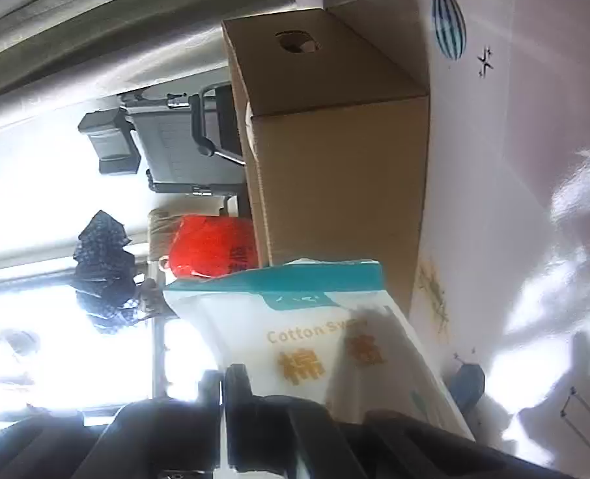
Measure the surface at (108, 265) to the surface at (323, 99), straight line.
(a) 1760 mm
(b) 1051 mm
(a) 1760 mm
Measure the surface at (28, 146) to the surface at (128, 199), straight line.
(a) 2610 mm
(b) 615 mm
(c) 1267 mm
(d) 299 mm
(b) 615 mm
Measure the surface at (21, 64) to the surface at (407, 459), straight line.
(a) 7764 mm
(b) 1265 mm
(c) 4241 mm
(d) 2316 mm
(b) 1265 mm
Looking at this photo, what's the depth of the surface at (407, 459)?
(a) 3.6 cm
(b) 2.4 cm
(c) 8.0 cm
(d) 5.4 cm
(c) 8.0 cm
